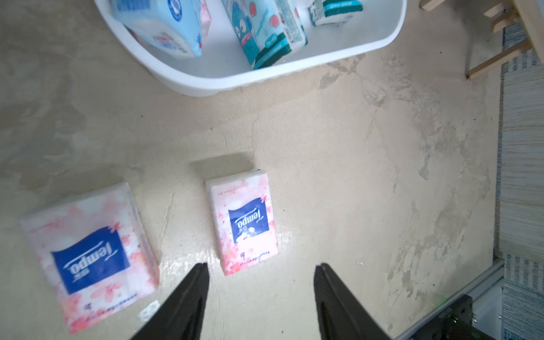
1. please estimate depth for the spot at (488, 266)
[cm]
about 46.4 centimeters
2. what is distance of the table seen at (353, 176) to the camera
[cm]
about 24.8 centimeters
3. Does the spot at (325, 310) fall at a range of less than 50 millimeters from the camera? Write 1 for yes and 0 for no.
0
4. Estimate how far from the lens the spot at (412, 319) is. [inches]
about 12.9 inches
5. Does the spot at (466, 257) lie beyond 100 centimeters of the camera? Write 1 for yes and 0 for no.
0
